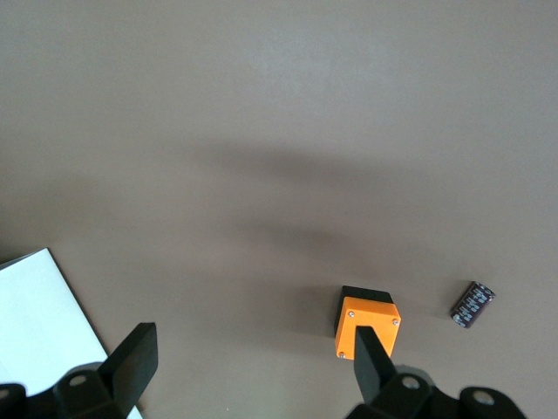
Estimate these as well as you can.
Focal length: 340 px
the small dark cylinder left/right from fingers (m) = 0.28 to the right
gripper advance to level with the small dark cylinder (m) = 0.29
